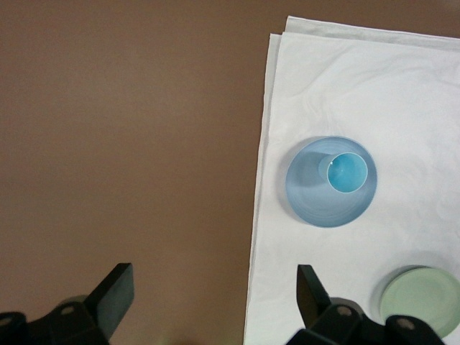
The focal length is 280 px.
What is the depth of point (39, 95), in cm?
56.7
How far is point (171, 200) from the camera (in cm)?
61.3
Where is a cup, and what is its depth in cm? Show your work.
Position in the image: (347, 173)
Edges: (318, 172), (367, 172)
Apparent size = 367 - 318 = 49 px
Actual size: about 9.0 cm
Depth = focal length * actual size / apparent size = 280 * 9.0 / 49 = 51.4 cm
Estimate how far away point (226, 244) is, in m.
0.631
